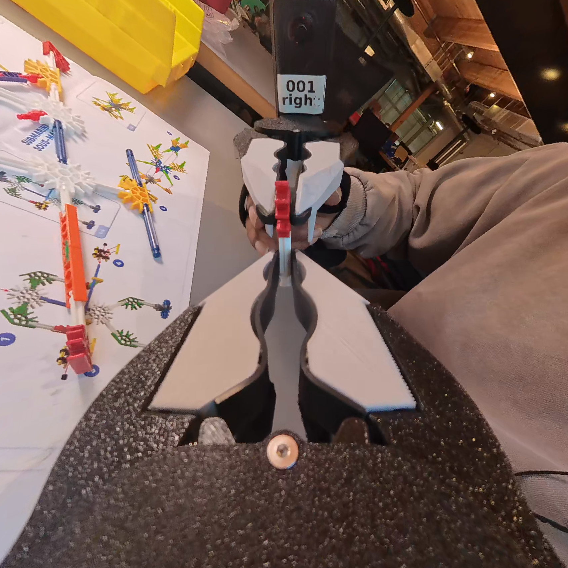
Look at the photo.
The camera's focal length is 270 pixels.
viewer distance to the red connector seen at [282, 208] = 12.4 cm.
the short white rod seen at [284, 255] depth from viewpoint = 13.1 cm.
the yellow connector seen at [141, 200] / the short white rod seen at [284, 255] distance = 17.3 cm.
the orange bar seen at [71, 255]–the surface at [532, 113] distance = 555.1 cm.
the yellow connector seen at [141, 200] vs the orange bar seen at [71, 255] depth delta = 7.4 cm.
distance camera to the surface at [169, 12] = 29.5 cm.
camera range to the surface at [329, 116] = 102.7 cm.
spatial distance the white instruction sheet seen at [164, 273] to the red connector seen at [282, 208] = 12.9 cm.
